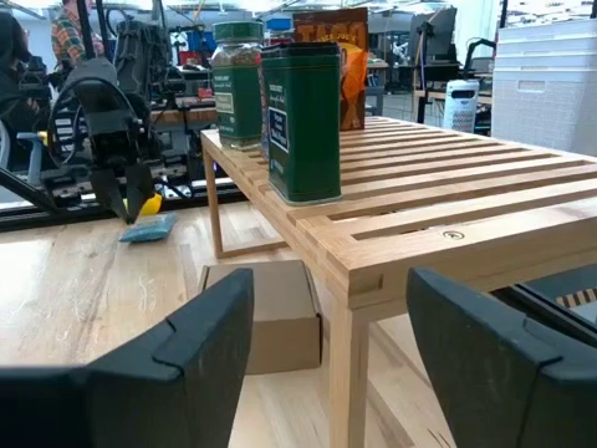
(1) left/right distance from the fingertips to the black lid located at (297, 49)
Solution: Left: 10 millimetres.
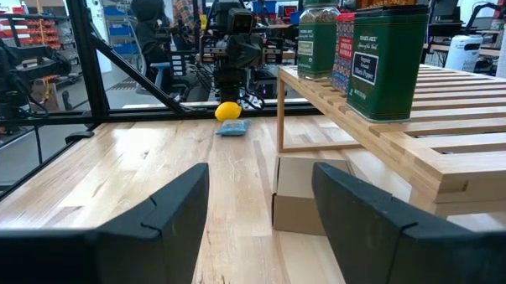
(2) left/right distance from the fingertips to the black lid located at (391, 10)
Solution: Right: 93 millimetres.
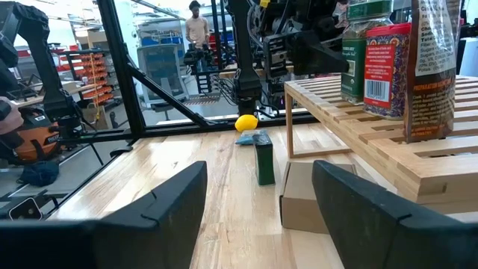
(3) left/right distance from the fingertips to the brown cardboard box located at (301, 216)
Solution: Right: 73 millimetres.
